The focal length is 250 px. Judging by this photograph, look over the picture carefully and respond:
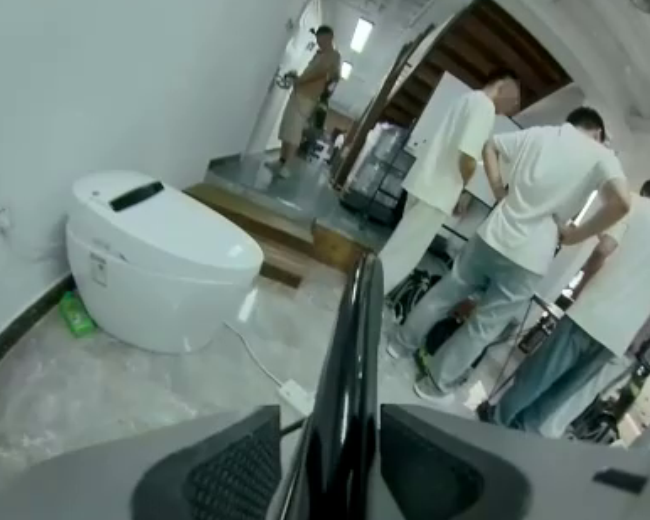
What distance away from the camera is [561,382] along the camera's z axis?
0.989m

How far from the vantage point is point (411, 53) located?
2.814 metres

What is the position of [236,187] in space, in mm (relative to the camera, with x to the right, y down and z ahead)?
(-723, -600, 2003)

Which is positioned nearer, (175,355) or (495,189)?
(175,355)

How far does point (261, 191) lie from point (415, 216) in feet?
4.403

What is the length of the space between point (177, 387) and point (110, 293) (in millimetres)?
394

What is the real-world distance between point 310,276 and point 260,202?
77.5 cm

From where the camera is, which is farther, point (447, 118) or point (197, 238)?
point (447, 118)

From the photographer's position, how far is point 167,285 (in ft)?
2.199

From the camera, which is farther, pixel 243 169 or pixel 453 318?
pixel 243 169

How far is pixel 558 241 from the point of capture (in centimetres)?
88.0

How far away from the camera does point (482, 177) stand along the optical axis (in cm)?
231.4

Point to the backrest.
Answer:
(354, 401)

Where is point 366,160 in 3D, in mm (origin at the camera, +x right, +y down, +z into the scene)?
(472, -1161, 2841)

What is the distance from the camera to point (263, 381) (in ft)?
3.100

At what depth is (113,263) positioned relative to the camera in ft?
1.998

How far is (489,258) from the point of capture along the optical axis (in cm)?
105.1

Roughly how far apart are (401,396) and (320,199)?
7.076ft
